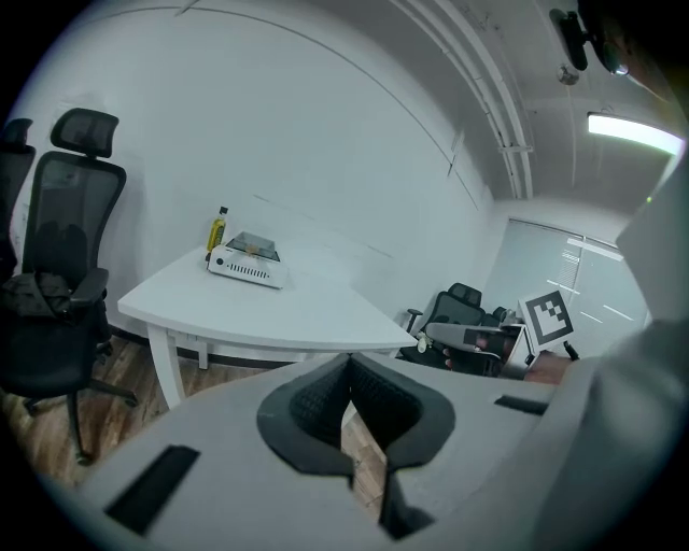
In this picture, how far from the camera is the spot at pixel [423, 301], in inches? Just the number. 61.5
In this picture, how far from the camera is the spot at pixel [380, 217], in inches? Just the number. 40.4
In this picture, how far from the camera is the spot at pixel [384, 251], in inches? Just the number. 44.5
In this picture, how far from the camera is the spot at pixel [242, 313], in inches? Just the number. 13.8
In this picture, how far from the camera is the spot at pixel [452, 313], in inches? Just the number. 58.6
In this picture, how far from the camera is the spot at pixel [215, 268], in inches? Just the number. 17.0
